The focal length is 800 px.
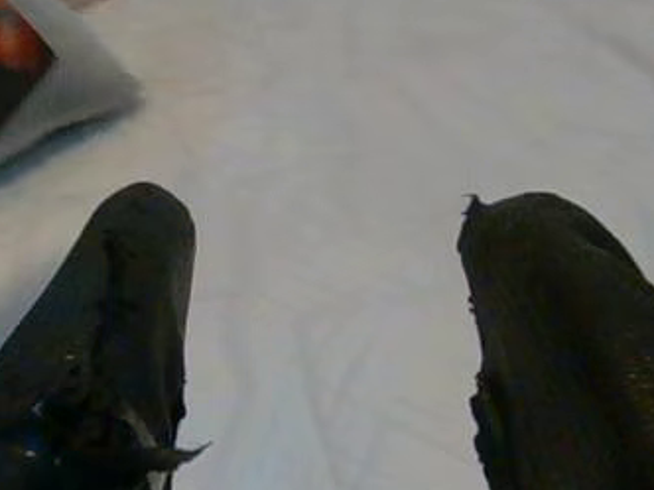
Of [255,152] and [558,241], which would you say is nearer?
[558,241]

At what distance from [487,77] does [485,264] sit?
454 millimetres

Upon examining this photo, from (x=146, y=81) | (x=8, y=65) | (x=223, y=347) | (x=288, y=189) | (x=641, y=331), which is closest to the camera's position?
(x=641, y=331)

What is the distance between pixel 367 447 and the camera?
1.041 ft

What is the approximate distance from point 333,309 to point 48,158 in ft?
0.730

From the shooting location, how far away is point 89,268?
78 mm

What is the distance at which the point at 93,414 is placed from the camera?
0.065 m

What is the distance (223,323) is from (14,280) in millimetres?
115

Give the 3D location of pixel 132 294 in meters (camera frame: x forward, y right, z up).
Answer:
(0.076, -0.019, -0.005)

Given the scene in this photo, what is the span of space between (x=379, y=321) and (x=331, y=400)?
4.7 cm

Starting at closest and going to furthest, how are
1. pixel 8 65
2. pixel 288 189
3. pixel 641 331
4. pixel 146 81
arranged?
pixel 641 331 → pixel 8 65 → pixel 288 189 → pixel 146 81

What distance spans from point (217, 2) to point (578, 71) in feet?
0.999

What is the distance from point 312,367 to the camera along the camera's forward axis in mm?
347

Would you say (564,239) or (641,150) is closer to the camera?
(564,239)

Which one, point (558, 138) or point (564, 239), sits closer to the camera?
point (564, 239)

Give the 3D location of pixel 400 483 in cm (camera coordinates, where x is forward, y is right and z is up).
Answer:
(30.5, 2.6, -8.6)

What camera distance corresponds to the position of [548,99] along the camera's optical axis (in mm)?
500

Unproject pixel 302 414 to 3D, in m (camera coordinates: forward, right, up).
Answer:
(0.329, -0.011, -0.067)

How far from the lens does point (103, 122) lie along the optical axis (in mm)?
509

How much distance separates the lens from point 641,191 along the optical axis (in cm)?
42.5

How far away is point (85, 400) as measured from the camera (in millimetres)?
65

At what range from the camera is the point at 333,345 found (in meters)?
0.356

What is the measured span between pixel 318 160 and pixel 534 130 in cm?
12.9
